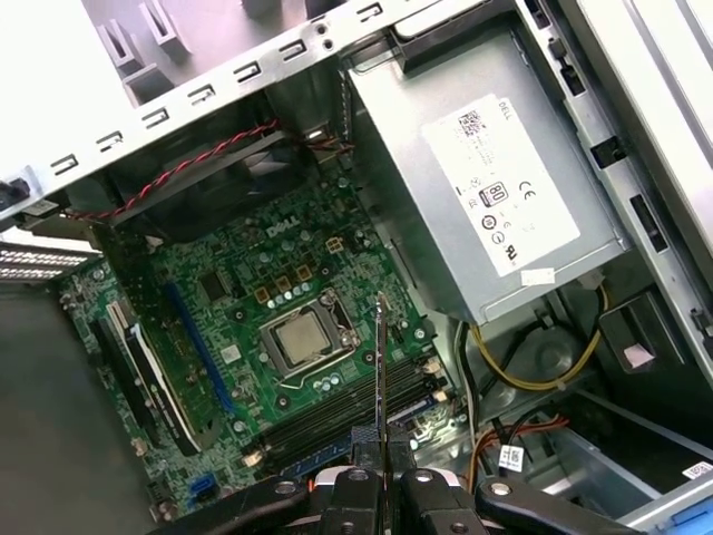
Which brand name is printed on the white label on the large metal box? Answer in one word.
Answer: Dell
What depth would a depth sensor at the camera report for pixel (494, 371)? A rough figure will do.
Answer: Around 321mm.
Say the depth of pixel (614, 100). A rough figure will do.
Answer: Maybe 190mm.
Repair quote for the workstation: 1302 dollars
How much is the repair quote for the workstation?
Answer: 1302 dollars
Compute the depth of pixel (364, 506) in camera coordinates. A rough figure will do.
Answer: About 96mm from the camera.
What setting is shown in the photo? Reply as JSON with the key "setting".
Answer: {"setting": "inside of an open desktop computer case"}
Please tell me the depth of the white paper label at (502, 190) as seen from the camera. A rough figure will do.
Answer: Looks like 203mm.
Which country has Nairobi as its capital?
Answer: Kenya
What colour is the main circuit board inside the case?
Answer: Green
